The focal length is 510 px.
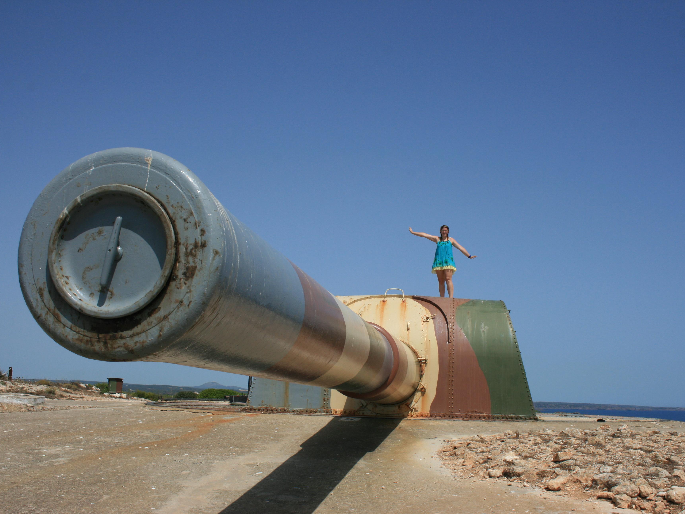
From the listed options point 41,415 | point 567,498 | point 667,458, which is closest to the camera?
point 567,498

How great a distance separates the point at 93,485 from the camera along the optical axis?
3.67 metres

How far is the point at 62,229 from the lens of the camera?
5.82 ft

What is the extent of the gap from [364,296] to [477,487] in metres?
4.16

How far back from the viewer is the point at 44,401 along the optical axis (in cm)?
991

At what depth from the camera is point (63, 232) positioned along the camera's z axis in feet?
5.84

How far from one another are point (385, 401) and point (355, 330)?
127 inches

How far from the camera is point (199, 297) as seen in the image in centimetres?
166

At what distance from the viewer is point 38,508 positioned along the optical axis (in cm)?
320

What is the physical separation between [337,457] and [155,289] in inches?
136

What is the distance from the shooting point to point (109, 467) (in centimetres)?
411

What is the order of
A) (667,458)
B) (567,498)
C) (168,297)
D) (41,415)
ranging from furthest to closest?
1. (41,415)
2. (667,458)
3. (567,498)
4. (168,297)

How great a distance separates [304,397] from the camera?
7.13m

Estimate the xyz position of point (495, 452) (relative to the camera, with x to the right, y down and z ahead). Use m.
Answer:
(1.43, 1.82, 4.76)

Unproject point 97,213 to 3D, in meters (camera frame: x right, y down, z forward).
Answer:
(-0.84, -0.15, 1.79)

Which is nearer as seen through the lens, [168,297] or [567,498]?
[168,297]

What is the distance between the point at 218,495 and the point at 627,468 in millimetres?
3147

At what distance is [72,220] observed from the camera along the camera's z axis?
70.3 inches

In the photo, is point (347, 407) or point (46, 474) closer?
point (46, 474)

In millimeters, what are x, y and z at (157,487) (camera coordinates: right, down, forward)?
(-1304, 1625, 3656)

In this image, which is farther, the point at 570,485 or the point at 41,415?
the point at 41,415

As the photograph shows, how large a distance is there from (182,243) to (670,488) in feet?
12.1

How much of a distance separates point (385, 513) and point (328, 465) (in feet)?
3.83
